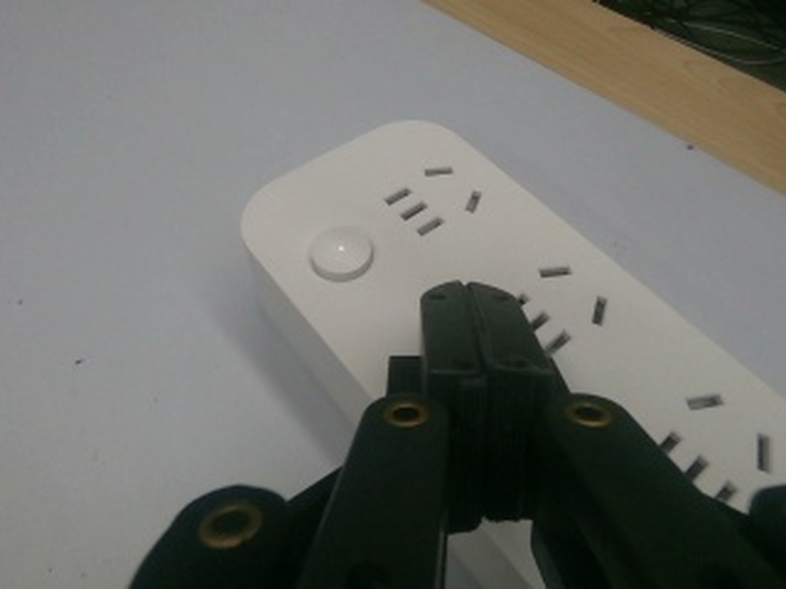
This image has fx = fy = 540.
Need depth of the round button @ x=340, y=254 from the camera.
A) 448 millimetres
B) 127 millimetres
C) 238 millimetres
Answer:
B) 127 millimetres
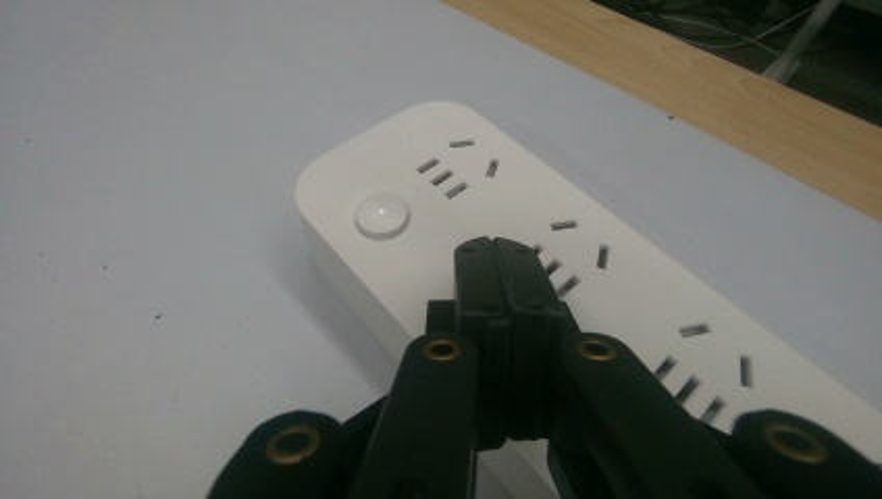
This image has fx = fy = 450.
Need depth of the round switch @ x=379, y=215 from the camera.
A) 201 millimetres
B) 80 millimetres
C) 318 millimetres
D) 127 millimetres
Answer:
D) 127 millimetres
